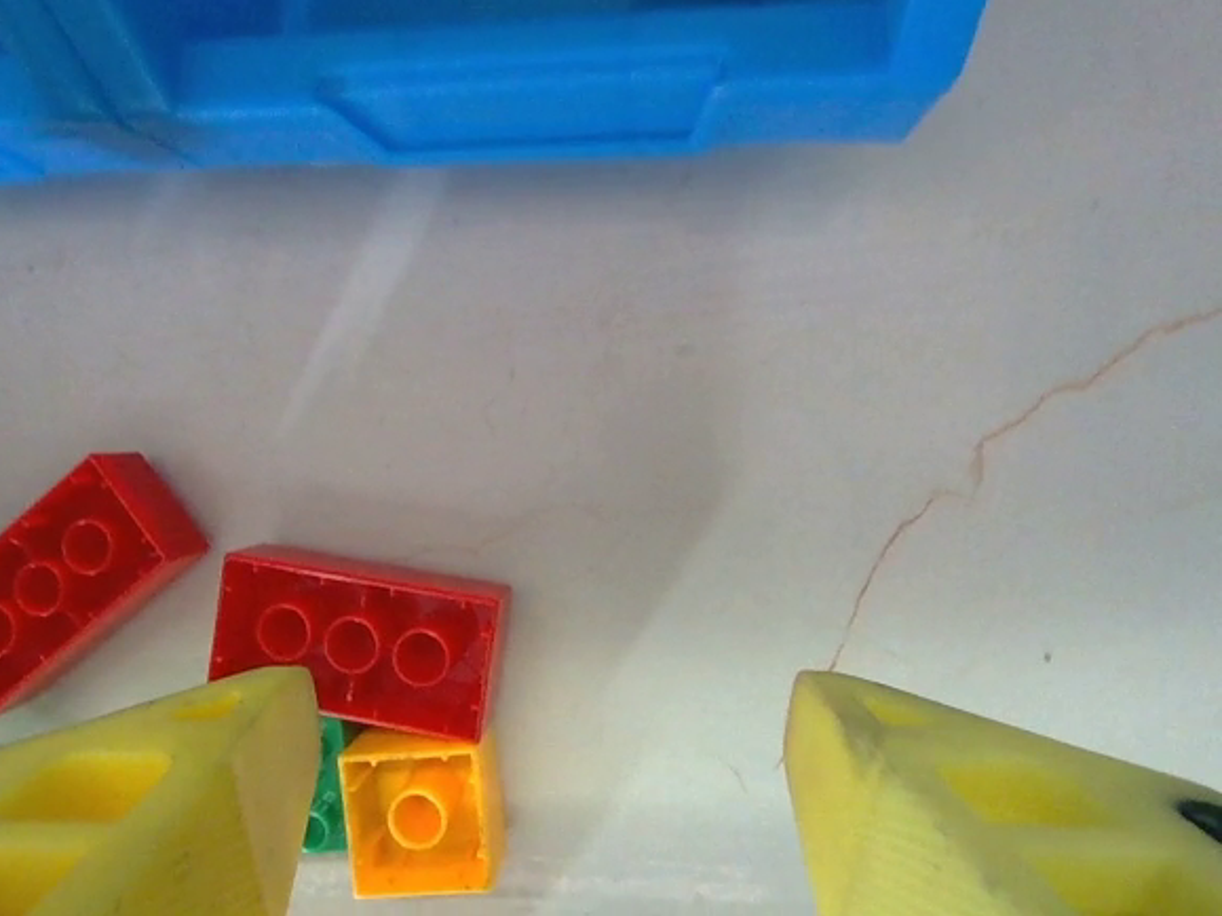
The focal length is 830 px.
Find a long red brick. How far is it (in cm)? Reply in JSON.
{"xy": [364, 640], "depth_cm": 18.6}
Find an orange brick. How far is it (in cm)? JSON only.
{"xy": [421, 815], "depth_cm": 18.4}
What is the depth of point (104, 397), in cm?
21.5
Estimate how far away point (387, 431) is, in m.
0.205
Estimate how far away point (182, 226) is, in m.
0.213
